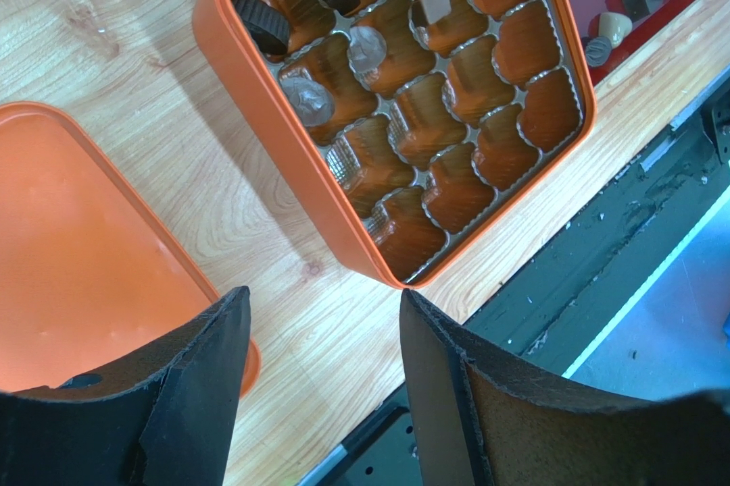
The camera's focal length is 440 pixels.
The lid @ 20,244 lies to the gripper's left.
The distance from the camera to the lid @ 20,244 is 8 in.
